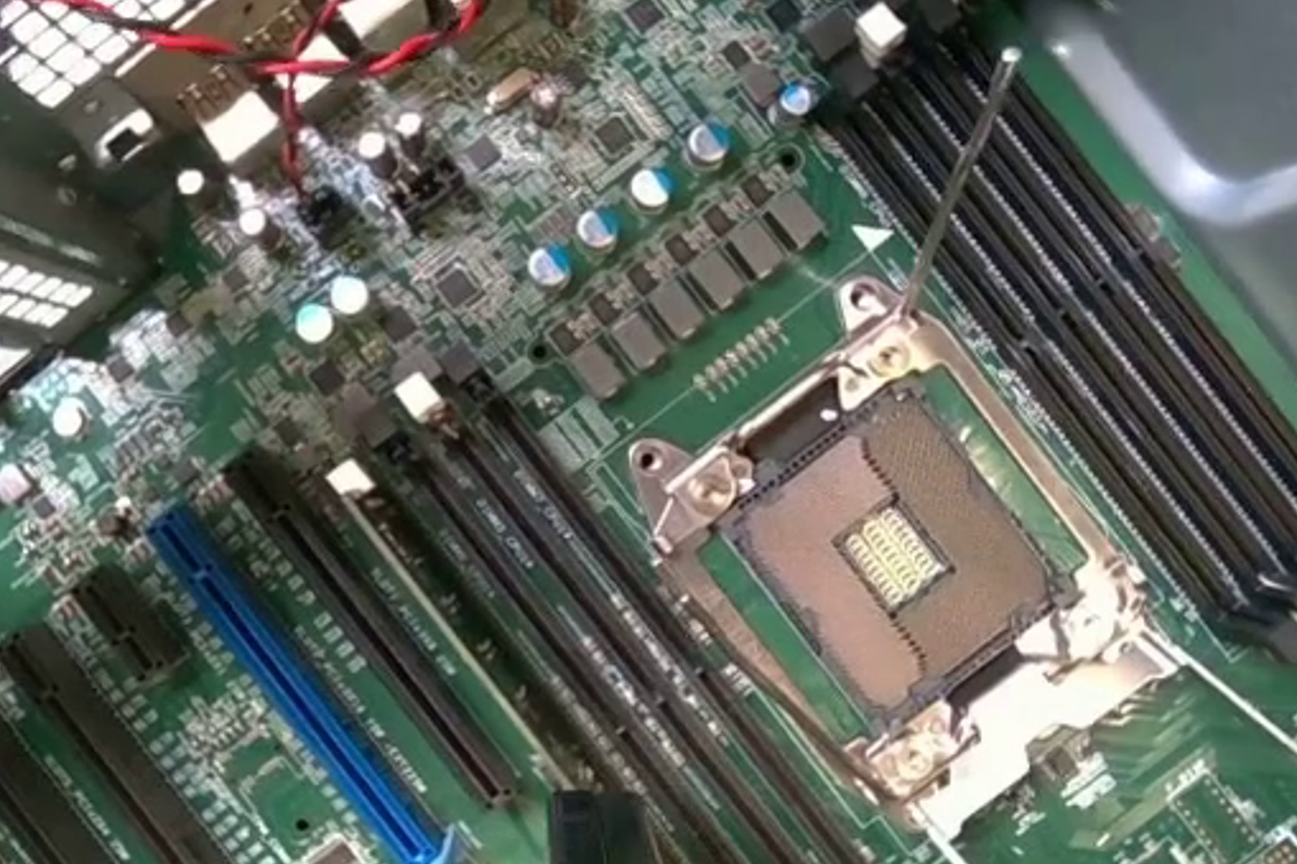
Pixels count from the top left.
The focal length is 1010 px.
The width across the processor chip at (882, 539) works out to 1.9 in.
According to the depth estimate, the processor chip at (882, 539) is 8.3 in from the camera.
